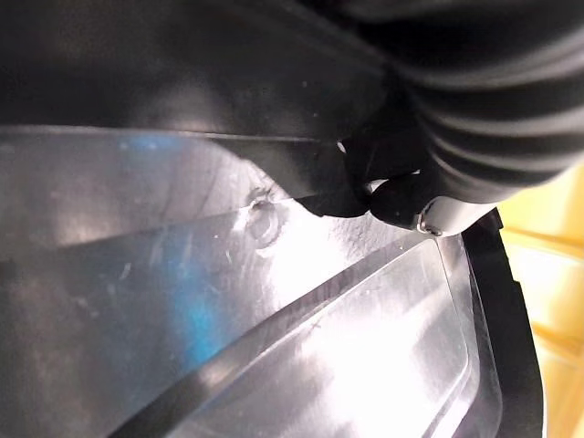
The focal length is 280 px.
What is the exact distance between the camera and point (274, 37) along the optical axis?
0.054 meters

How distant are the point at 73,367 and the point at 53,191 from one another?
4.0 centimetres

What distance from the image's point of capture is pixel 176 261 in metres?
0.079

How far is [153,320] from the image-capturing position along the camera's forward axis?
0.074 metres

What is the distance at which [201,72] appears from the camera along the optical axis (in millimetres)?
60

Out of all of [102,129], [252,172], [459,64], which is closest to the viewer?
[459,64]

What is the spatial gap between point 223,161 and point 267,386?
7.5cm

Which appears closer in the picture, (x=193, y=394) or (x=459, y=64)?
(x=459, y=64)

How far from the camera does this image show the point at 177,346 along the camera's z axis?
77 millimetres

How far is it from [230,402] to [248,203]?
6.2cm

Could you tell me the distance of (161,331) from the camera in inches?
2.94

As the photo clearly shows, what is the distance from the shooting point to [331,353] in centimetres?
10.9

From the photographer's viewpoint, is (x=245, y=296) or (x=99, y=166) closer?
(x=99, y=166)

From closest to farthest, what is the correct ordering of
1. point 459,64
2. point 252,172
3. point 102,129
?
1. point 459,64
2. point 102,129
3. point 252,172

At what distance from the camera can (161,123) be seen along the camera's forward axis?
0.074 metres

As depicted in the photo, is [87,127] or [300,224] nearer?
[87,127]

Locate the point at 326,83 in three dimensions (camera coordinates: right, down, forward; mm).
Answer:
(6, -37, 71)

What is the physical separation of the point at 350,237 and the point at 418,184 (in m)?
0.034

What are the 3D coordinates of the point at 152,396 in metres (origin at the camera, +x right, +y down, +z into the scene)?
(-0.039, 0.044, 0.071)

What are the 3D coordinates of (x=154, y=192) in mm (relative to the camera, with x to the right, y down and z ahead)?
(-41, -10, 76)

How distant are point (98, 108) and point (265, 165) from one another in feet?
0.158

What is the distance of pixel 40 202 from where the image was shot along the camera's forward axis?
2.42 inches
